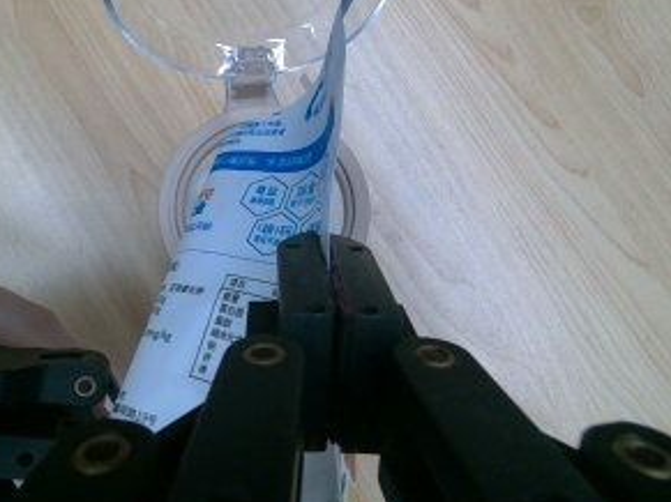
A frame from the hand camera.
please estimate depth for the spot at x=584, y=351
Estimated at 30.4 cm.
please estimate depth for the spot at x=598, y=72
Estimated at 31.8 cm.
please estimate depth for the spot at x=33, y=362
Estimated at 10.7 cm.
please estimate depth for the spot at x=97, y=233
Estimated at 26.0 cm.
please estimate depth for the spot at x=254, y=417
Estimated at 5.9 cm.
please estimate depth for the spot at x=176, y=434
Estimated at 6.3 cm.
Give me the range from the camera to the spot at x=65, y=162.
Close to 25.9 cm.
